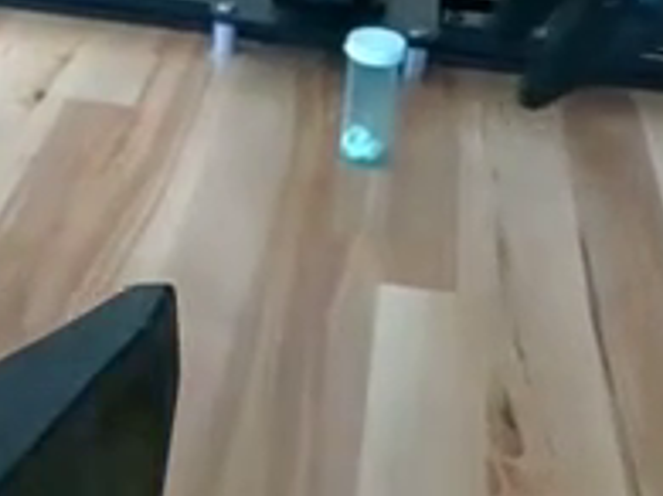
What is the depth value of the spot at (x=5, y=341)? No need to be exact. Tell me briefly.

The camera is separated from the spot at (x=5, y=341) by 0.42m.

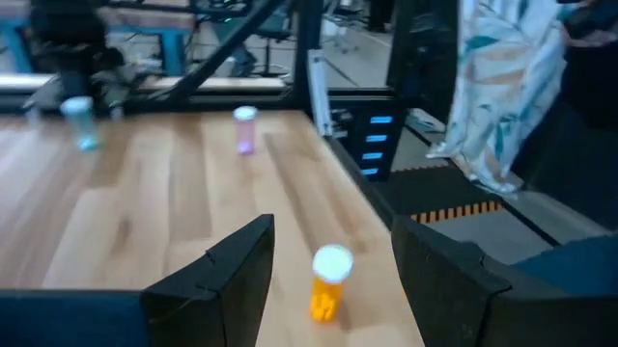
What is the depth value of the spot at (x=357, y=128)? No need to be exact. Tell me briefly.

The camera is separated from the spot at (x=357, y=128) by 0.65m.

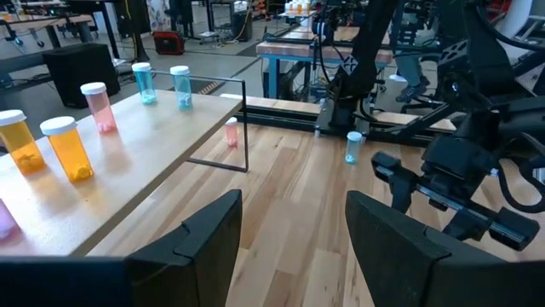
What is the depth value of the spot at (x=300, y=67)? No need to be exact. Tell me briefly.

The camera is separated from the spot at (x=300, y=67) by 2.46m.

